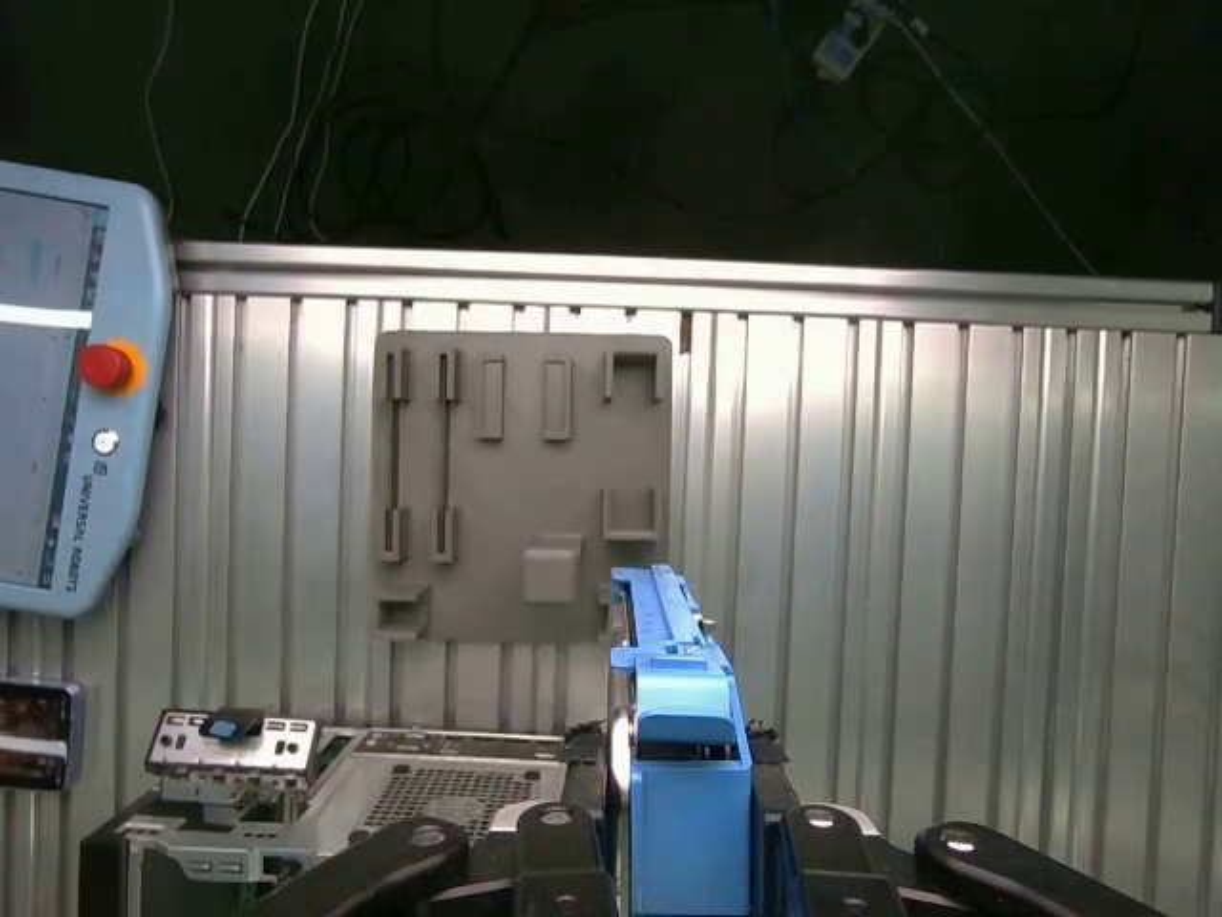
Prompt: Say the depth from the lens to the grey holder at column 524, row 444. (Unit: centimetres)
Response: 52.8 cm

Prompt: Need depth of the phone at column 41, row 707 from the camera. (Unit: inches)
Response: 20.8 in

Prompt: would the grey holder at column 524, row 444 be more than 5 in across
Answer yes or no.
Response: yes

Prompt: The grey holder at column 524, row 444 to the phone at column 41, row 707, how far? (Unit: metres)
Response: 0.391 m

